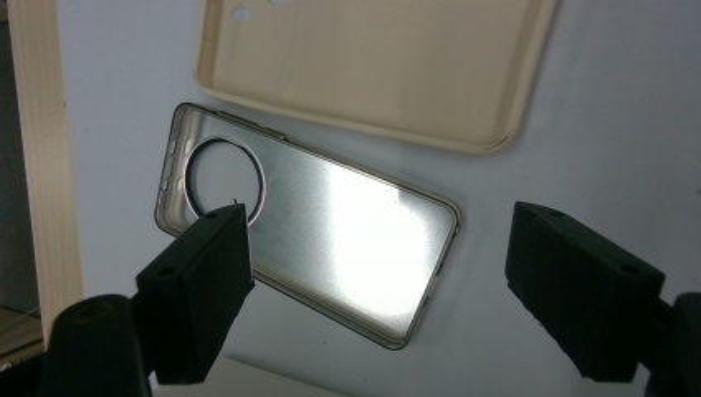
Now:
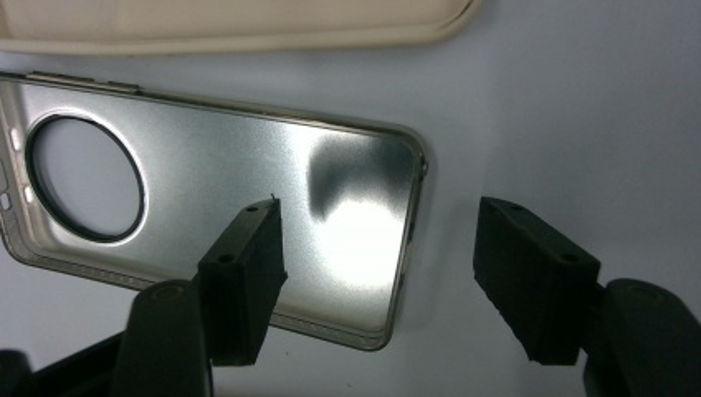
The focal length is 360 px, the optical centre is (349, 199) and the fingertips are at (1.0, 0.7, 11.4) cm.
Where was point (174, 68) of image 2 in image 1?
[311, 129]
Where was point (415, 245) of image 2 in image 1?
[441, 279]
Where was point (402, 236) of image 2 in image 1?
[433, 270]
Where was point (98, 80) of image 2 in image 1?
[260, 125]
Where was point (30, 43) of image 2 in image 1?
[223, 94]
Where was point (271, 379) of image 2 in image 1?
[306, 363]
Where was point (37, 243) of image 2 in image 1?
[171, 218]
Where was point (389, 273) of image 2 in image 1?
[417, 295]
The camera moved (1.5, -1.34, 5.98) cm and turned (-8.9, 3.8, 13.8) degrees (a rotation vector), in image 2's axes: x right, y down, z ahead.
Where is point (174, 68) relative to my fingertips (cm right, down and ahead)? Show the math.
Match in image 1: (311, 129)
Lens distortion: small
With the camera's turn undone = (311, 129) rotated by (8.9, -3.8, -13.8) degrees = (261, 83)
Parallax in x = 261 - 174 = 87 px
Pixels from centre = 261 - 349 = -88 px
Depth = (focal length · move right - pixels from centre · move ahead) / parallax = (360 · 1.5 - (-88) · 5.98) / 87 = (540 - (-526.24)) / 87 = 1066.24 / 87 = 12.3 cm
Right of the camera = (x - centre x) · depth / focal length = (174 - 349) · 12.3 / 360 = -6.0 cm
Down from the camera = (y - centre y) · depth / focal length = (68 - 199) · 12.3 / 360 = -4.5 cm
From the fingertips = (right, down, depth) - fingertips = (-6.0, -4.5, 12.3) - (1.0, 0.7, 11.4) = (-7.0, -5.2, 0.9) cm
Would closing now pinch that exact spot? no
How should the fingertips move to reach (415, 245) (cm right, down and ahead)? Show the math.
Match in image 1: (441, 279)
Lens distortion: small
With the camera's turn undone = (441, 279) rotated by (8.9, -3.8, -13.8) degrees = (424, 201)
Parallax in y = 201 - 245 = -44 px
Pixels from centre = 201 - 199 = 2 px
Depth = (focal length · move down - pixels from centre · move ahead) / parallax = (360 · (-1.34) - 2 · 5.98) / (-44) = (-482.4 - 11.96) / (-44) = -494.36 / (-44) = 11.2 cm
Right of the camera = (x - centre x) · depth / focal length = (415 - 349) · 11.2 / 360 = 2.1 cm
Down from the camera = (y - centre y) · depth / focal length = (245 - 199) · 11.2 / 360 = 1.4 cm
From the fingertips = (right, down, depth) - fingertips = (2.1, 1.4, 11.2) - (1.0, 0.7, 11.4) = (1.1, 0.7, -0.2) cm
Would closing now pinch that exact spot? yes
